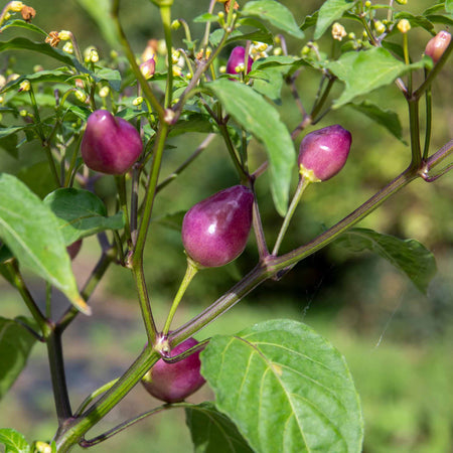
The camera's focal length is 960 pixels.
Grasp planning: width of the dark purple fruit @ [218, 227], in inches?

~0.7 inches

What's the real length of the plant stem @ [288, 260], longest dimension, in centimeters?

~8.4 centimeters

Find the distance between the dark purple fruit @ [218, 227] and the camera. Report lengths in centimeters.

~26.7 centimeters

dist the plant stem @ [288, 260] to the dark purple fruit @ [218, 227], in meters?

~0.021 meters

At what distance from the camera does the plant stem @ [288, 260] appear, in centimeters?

~26.6 centimeters

